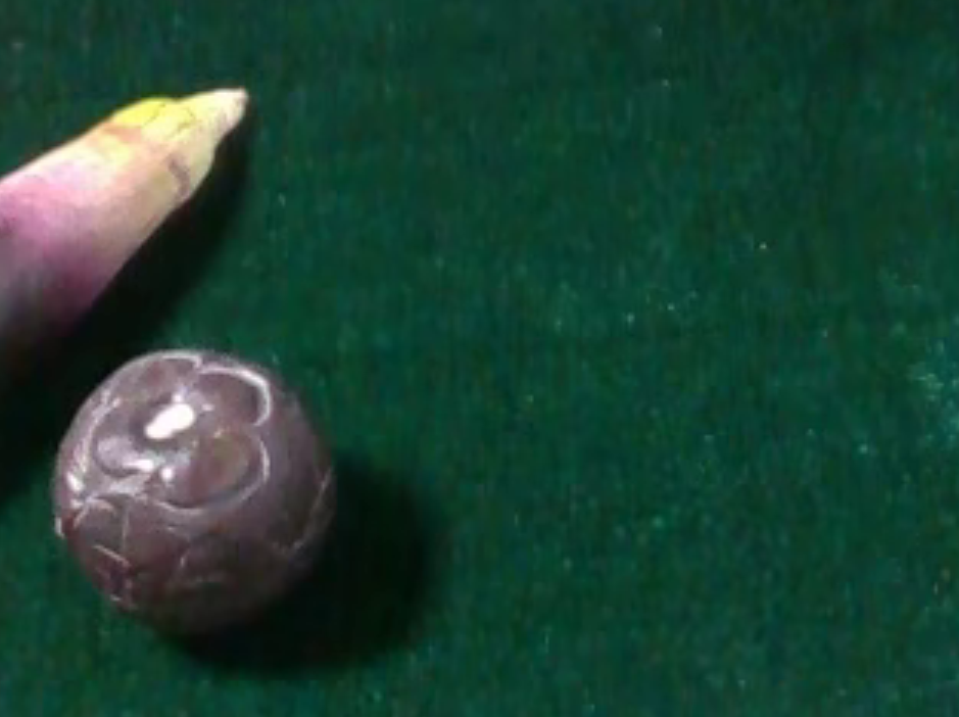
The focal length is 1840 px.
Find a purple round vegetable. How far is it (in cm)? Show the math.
Location: (191, 482)
Endpoints: (111, 374), (272, 599)
Apparent size = sqrt((272 - 111)**2 + (599 - 374)**2) = 277 px
True size ~ 5.9 cm
Depth = focal length * true size / apparent size = 1840 * 5.9 / 277 = 39.2 cm
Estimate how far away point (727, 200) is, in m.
0.49
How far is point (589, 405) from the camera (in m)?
0.45
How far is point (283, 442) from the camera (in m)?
0.39
